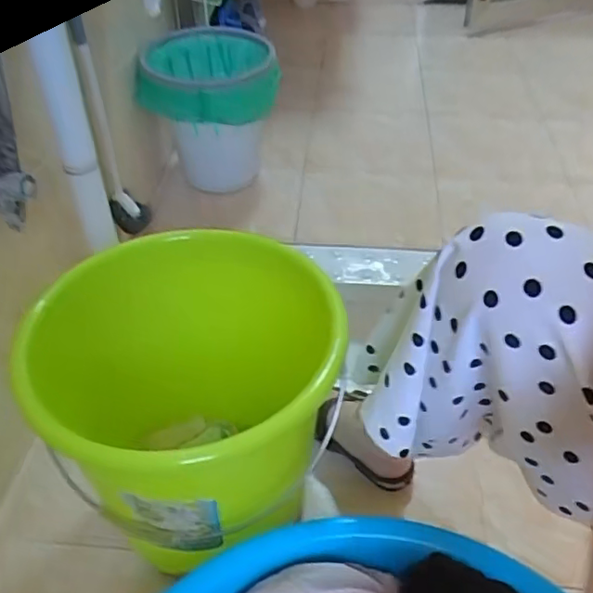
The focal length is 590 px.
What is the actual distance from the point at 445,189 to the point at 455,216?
92 millimetres

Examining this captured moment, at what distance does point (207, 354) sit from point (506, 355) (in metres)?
0.412

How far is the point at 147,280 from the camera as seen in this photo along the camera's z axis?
2.156ft

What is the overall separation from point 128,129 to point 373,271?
1.886 feet

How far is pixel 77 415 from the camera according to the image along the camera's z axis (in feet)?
2.359

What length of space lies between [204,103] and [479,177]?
716 millimetres

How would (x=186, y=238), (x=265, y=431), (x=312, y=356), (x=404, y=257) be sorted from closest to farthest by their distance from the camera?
(x=265, y=431) → (x=186, y=238) → (x=312, y=356) → (x=404, y=257)

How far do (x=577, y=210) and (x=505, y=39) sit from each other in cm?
74.1

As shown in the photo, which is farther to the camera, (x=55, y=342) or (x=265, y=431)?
(x=55, y=342)

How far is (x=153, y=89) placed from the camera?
3.834 ft

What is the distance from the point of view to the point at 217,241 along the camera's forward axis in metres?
0.664

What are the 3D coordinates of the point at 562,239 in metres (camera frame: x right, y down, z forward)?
(0.177, -0.038, 0.390)

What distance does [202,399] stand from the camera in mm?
764

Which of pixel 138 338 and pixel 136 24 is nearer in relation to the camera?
pixel 138 338

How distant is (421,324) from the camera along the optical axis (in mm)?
463

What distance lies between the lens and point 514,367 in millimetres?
412

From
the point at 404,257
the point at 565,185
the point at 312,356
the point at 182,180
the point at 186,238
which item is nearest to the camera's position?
the point at 186,238

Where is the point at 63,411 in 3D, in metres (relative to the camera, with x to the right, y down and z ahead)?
(-0.280, 0.139, 0.713)

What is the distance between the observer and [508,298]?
0.390m

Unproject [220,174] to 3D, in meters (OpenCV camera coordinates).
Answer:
(-0.162, -0.260, 1.258)

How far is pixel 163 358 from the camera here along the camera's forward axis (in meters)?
0.724

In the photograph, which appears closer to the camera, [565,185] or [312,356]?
[312,356]

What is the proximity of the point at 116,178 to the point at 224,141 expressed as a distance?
23.5 centimetres
